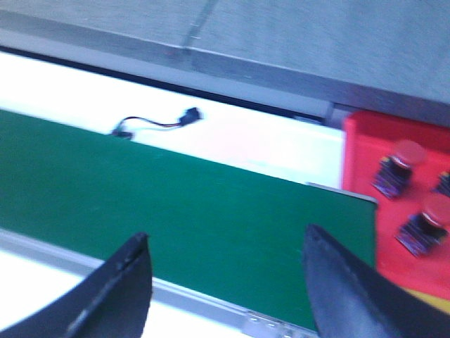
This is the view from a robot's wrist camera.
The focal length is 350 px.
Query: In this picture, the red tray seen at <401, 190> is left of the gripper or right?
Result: right
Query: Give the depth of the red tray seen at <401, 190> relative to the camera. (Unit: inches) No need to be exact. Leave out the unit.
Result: 18
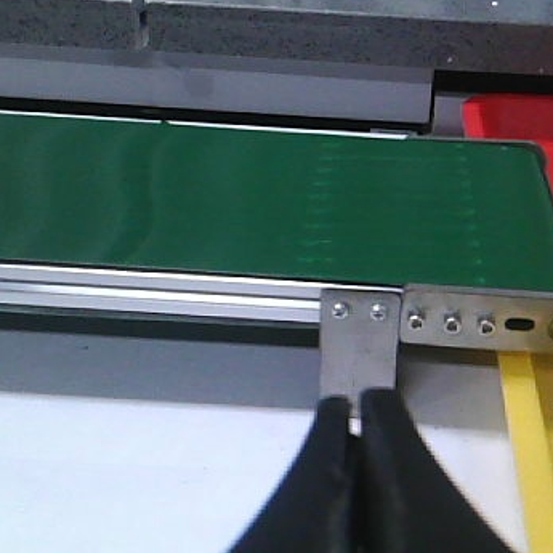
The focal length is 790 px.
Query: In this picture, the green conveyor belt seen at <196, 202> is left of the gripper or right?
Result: left
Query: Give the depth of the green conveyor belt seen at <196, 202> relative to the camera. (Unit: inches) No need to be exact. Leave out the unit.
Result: 15
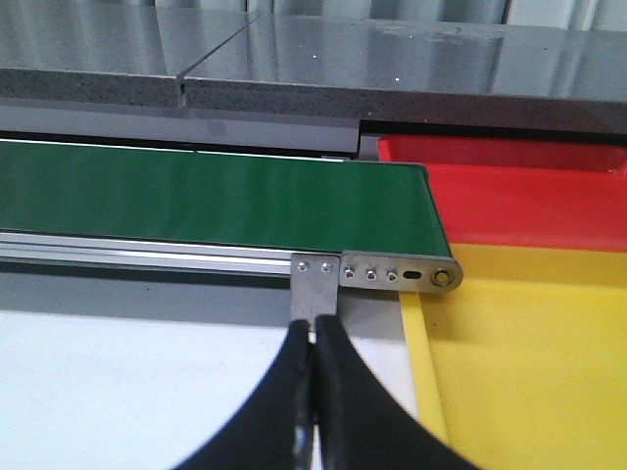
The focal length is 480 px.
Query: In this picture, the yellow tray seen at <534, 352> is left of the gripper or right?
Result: right
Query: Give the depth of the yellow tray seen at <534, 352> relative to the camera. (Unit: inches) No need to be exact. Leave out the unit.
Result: 13
